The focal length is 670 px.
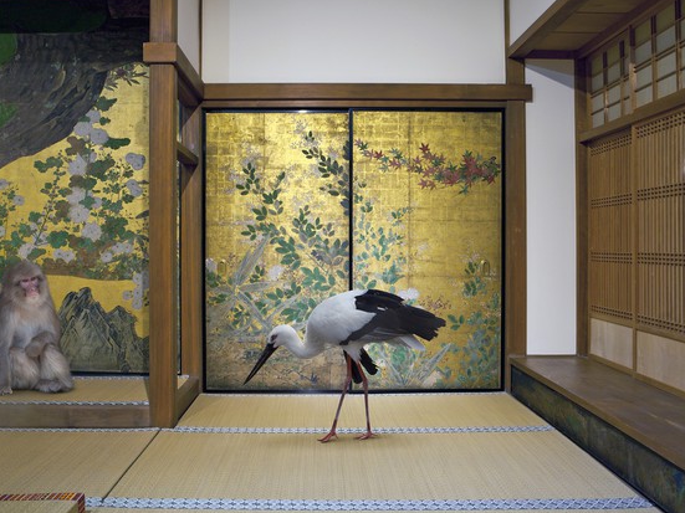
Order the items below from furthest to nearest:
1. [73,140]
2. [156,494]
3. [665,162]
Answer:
1. [73,140]
2. [665,162]
3. [156,494]

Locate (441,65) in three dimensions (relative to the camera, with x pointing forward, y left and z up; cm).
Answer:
(446, -66, 128)

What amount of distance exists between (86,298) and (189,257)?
0.73 meters

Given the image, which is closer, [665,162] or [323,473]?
[323,473]

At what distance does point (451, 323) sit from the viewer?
14.6 feet

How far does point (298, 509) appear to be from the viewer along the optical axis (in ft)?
7.99

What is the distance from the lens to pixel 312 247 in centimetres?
443

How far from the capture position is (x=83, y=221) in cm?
432

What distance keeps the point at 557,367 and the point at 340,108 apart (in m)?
2.14

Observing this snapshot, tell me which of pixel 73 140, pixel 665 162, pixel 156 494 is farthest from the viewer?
pixel 73 140

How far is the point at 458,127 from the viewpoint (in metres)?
4.44

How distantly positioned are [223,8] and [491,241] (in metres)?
2.37

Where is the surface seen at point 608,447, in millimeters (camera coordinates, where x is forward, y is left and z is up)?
(2904, -1148, -827)

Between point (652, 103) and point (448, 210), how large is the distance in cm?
140

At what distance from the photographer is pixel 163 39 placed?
3.51 metres

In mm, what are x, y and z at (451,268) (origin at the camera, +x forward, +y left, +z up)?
(4431, -725, -82)

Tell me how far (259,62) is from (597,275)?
259 cm

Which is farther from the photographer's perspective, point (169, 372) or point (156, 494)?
point (169, 372)

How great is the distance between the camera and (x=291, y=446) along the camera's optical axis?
319cm

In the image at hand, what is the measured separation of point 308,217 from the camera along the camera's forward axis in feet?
14.5

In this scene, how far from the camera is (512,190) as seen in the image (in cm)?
439

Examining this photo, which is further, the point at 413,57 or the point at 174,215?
the point at 413,57

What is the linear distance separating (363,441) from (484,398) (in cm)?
124
